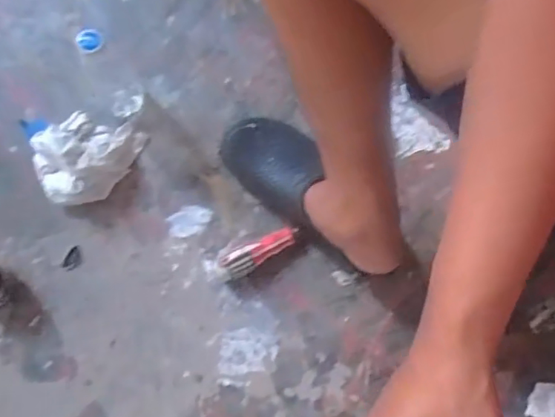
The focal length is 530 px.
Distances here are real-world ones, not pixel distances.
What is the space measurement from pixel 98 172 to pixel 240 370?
1.043 ft

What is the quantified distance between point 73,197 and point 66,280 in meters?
0.11

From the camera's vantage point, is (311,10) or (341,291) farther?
(341,291)

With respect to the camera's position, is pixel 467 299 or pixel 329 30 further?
pixel 329 30

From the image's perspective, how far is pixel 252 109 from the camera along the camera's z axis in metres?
0.77

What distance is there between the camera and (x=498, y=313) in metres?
0.31

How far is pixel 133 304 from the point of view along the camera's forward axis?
2.324 ft

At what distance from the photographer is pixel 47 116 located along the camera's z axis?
2.484ft

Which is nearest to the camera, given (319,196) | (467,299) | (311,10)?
(467,299)

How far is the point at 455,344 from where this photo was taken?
303 mm

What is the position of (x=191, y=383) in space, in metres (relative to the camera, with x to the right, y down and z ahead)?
(-0.110, 0.226, 0.689)

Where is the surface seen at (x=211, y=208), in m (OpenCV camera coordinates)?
(-0.091, 0.001, 0.743)

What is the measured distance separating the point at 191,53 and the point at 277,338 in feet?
1.41

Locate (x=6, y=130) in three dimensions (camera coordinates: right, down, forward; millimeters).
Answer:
(-379, -108, 754)

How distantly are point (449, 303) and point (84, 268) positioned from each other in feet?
1.79

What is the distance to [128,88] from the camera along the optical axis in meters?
0.77

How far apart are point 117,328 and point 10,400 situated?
0.16 metres

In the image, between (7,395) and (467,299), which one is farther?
(7,395)

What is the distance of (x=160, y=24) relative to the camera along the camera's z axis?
794mm

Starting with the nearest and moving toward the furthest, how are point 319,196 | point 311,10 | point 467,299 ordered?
point 467,299, point 311,10, point 319,196

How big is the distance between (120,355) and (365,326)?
0.32 meters

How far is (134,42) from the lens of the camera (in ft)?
2.56

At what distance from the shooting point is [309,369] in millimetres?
699
